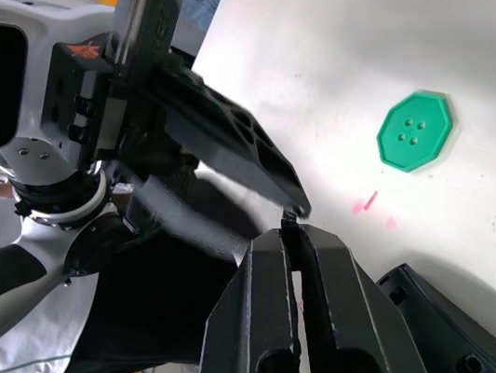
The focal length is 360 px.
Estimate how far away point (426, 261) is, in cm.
19.1
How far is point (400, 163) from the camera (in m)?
0.21
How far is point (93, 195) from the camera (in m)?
0.29
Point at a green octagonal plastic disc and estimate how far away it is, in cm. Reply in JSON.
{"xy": [414, 130], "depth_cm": 20.9}
